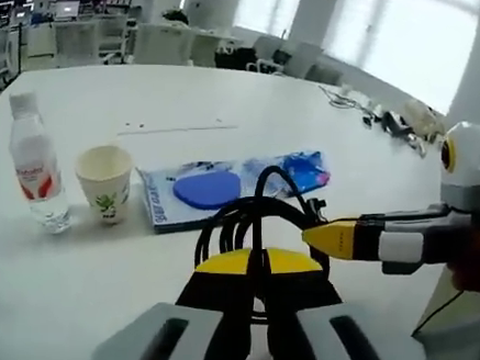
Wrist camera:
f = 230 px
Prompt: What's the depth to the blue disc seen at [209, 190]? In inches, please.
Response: 13.7 in from the camera.

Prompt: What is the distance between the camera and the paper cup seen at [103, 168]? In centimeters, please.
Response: The paper cup seen at [103, 168] sits about 25.0 cm away.

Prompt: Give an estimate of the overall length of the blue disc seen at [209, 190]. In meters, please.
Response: My estimate is 0.102 m.

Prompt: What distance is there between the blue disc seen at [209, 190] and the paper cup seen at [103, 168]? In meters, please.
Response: It's about 0.160 m.

